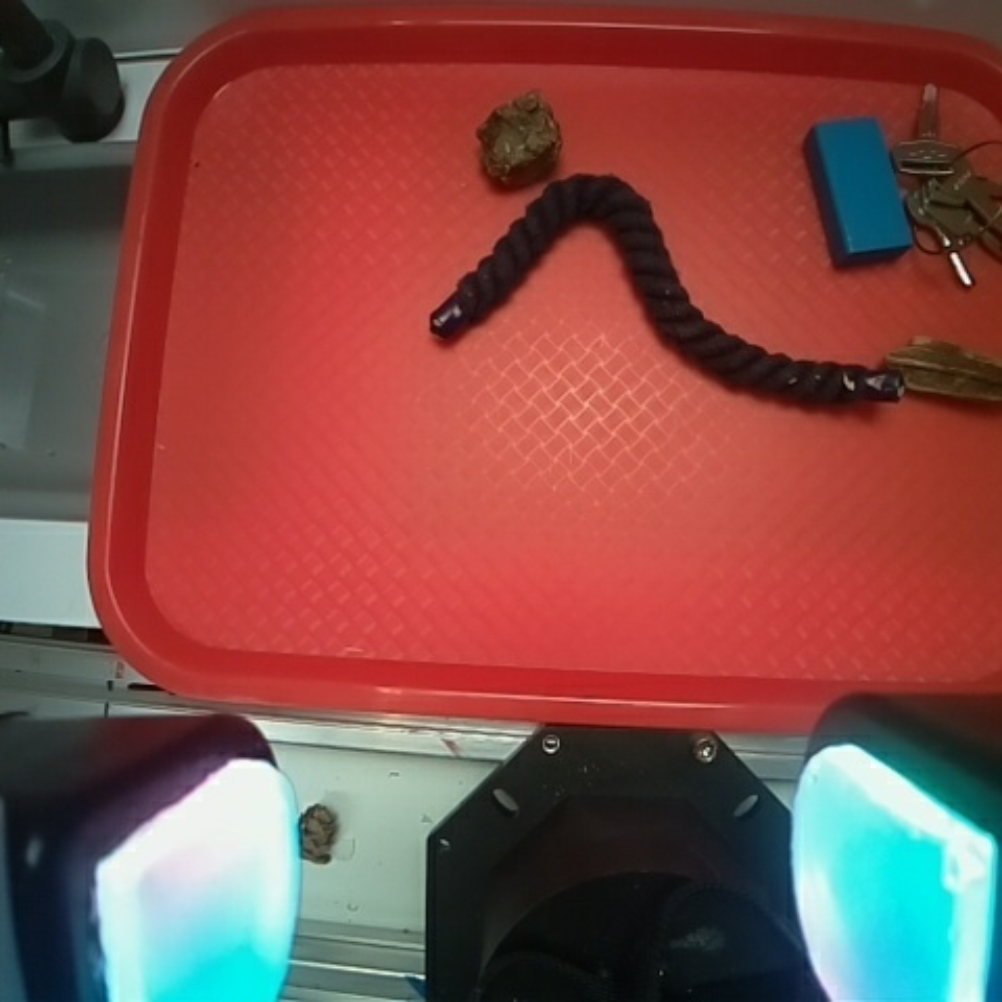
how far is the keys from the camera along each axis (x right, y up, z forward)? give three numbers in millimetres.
(192, 137, 285)
